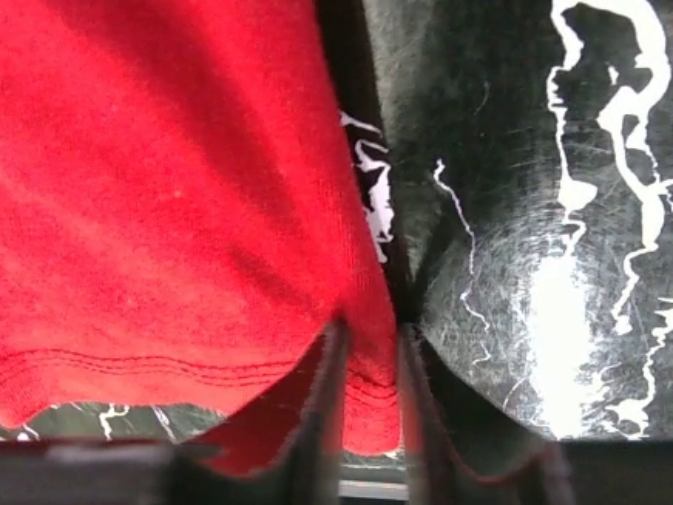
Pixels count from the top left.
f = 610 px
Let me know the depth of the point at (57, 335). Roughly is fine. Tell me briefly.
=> From where the picture was taken, the point at (57, 335) is about 16 centimeters away.
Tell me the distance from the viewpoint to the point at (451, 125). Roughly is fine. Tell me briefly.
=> The point at (451, 125) is at a depth of 11 centimeters.
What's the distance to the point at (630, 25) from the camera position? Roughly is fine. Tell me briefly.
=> From the lens, the point at (630, 25) is about 9 centimeters away.
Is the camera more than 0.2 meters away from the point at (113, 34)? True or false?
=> False.
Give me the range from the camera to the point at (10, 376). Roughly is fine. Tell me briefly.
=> Measured from the camera, the point at (10, 376) is 17 centimeters away.
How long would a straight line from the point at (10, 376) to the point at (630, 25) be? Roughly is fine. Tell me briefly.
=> The estimated distance from the point at (630, 25) to the point at (10, 376) is 17 centimeters.
